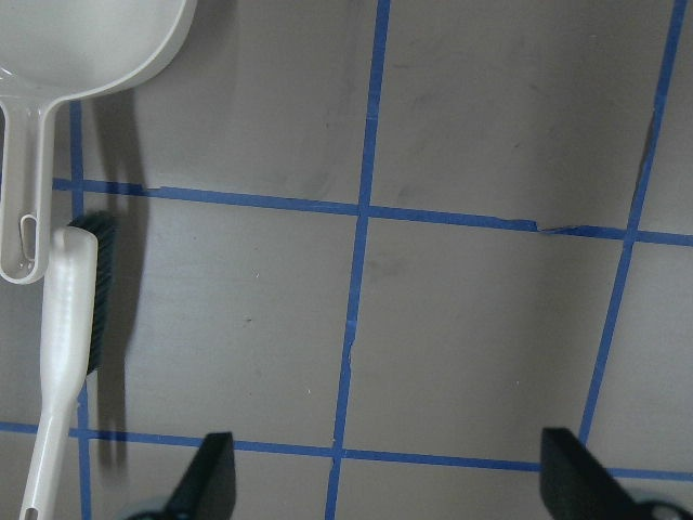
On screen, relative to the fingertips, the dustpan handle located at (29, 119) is higher.
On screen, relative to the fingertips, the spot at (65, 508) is lower.
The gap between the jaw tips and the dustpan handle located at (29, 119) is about 33.7 centimeters.
